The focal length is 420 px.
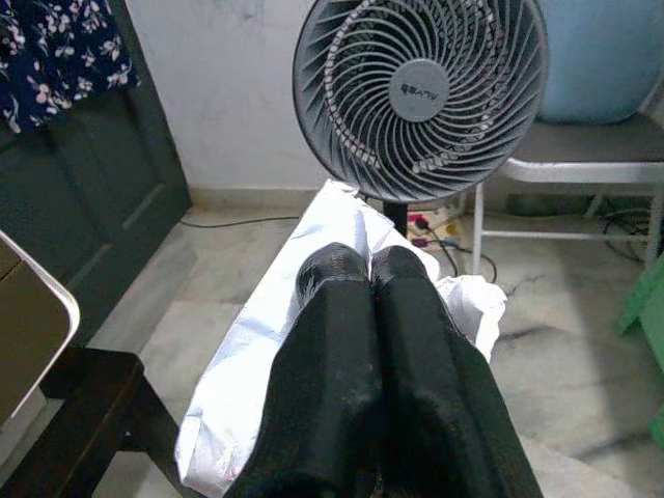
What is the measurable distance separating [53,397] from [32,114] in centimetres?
62.8

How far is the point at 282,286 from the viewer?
10.3cm

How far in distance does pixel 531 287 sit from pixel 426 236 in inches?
12.87

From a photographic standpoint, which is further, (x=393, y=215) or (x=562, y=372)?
(x=562, y=372)

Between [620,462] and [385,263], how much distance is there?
922 mm

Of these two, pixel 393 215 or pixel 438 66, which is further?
pixel 393 215

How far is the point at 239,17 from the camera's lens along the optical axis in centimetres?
115.9

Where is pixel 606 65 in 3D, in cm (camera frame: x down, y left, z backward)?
(-38.6, -59.6, -91.8)

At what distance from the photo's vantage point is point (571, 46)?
0.914 m

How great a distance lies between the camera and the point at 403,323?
69 millimetres

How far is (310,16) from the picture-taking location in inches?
16.23

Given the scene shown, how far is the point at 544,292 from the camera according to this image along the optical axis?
42.38 inches

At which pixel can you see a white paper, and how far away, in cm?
[237, 378], 9.1 cm

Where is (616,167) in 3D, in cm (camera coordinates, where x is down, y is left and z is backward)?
(-14.9, -55.4, -82.1)

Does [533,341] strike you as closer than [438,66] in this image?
No

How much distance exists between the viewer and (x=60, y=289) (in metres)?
0.426

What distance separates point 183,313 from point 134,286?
8.29 inches

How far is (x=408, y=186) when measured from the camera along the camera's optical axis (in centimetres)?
49.4
